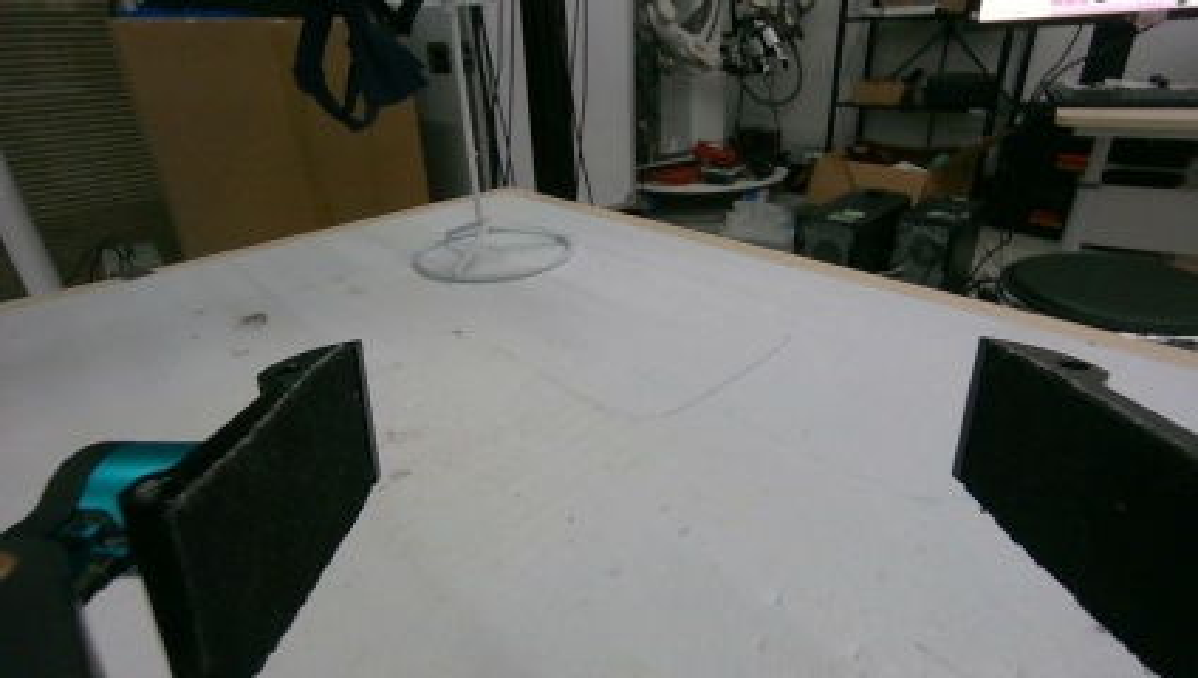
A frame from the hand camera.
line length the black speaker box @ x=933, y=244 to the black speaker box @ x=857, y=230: 21.8 centimetres.
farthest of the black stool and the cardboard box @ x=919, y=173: The cardboard box.
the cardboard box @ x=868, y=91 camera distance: 297.4 centimetres.
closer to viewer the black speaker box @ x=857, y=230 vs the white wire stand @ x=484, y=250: The white wire stand.
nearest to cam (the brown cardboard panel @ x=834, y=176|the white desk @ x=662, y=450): The white desk.
